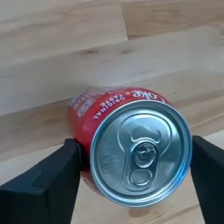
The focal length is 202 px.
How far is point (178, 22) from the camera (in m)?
0.23
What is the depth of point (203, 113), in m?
0.25
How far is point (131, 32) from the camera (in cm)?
21.4
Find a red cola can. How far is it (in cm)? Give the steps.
Location: (128, 149)
Opposite edges: (85, 159), (187, 124)
Span in pixels = sqrt((187 - 85)^2 + (159 - 124)^2) = 108 px
Physical span ≈ 5.5 cm
Distance = focal length * physical span / span in pixels = 202 * 5.5 / 108 = 10.3 cm
